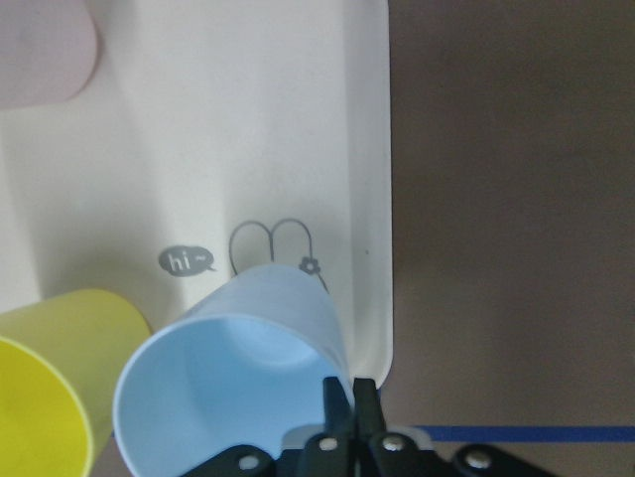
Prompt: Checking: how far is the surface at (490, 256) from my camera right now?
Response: 23.0 cm

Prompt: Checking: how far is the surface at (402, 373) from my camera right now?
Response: 24.6 cm

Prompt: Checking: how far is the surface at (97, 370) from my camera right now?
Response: 18.1 cm

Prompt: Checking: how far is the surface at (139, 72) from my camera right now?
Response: 21.6 cm

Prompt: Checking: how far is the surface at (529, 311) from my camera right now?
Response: 23.5 cm

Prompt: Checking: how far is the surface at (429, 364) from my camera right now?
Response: 24.4 cm

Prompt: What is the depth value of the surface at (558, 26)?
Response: 20.5 cm

